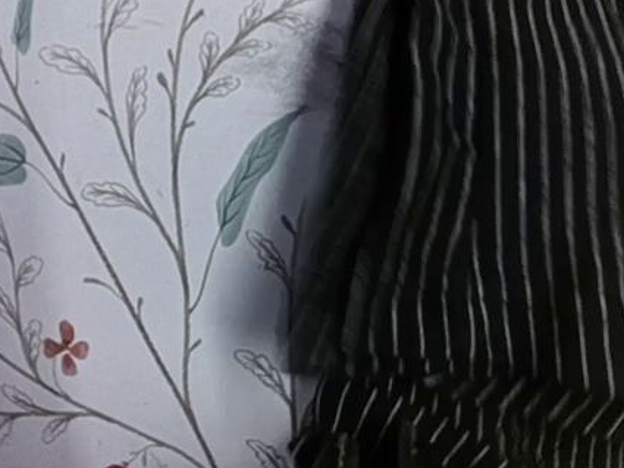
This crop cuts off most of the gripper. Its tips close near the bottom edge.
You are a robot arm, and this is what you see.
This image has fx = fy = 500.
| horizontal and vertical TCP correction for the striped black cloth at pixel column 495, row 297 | right: 2.6 cm, up: 2.0 cm |
